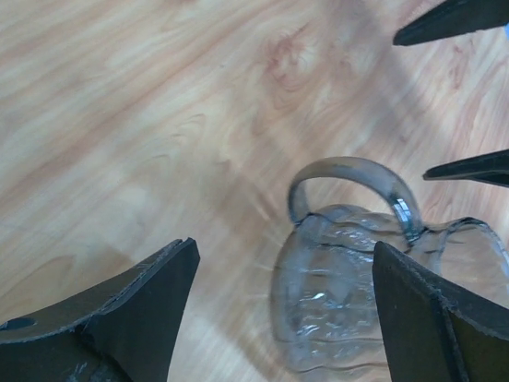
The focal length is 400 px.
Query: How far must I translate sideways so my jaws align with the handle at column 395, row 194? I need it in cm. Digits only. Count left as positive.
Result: -5
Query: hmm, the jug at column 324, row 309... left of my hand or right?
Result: right
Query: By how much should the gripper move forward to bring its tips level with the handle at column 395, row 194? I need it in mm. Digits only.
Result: 32
